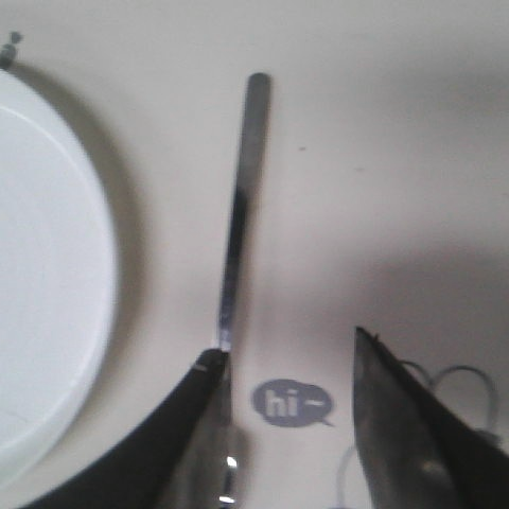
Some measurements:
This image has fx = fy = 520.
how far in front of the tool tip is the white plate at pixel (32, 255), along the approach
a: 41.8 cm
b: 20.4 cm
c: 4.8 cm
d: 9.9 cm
d

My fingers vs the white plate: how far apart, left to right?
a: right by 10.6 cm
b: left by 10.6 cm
b

